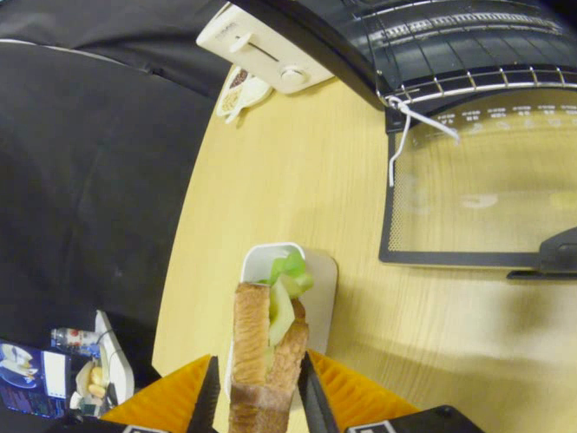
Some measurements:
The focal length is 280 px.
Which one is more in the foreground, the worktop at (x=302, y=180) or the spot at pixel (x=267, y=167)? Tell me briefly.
The worktop at (x=302, y=180) is the nearer one.
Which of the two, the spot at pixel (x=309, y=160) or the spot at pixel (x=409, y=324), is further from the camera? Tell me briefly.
The more distant is the spot at pixel (x=309, y=160).
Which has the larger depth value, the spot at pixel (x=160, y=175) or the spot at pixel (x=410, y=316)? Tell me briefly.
The spot at pixel (x=160, y=175) is farther.
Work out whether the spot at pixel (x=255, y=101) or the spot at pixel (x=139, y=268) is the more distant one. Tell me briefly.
I'd go with the spot at pixel (x=139, y=268).
